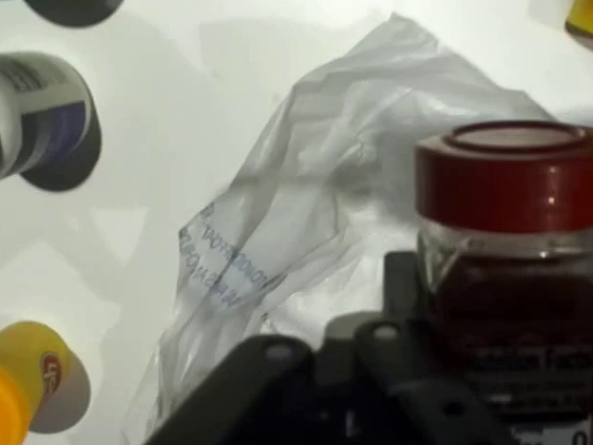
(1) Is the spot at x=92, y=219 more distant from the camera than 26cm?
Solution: Yes.
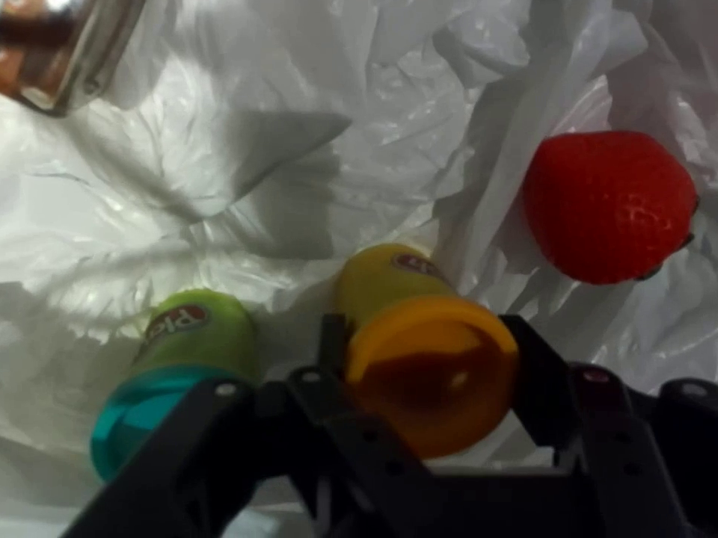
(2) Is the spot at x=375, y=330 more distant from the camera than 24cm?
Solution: No.
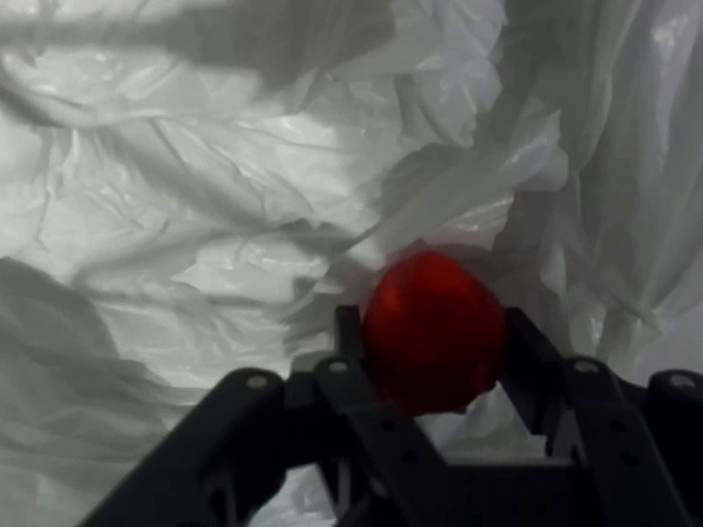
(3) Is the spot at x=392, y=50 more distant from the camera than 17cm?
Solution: No.
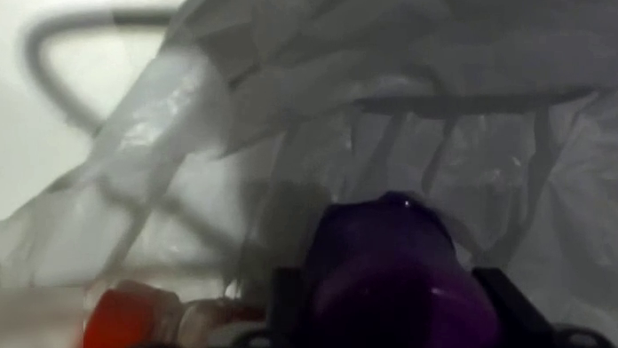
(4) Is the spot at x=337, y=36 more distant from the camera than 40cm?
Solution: No.
